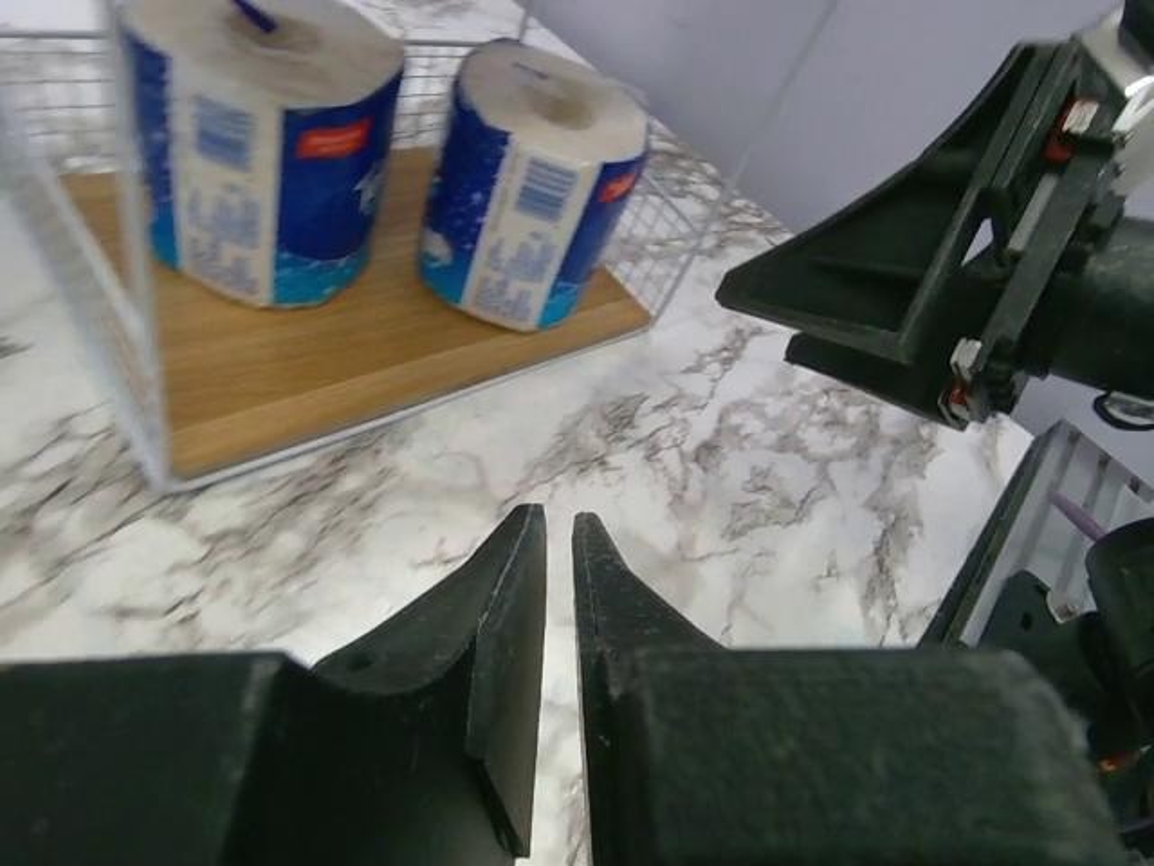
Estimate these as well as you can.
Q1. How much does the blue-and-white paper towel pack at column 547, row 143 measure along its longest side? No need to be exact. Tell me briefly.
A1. 14 cm end to end.

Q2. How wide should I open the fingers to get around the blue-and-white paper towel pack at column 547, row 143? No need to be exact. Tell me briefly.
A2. roughly 9 cm

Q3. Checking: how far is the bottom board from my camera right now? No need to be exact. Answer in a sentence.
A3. I'd estimate 32 cm.

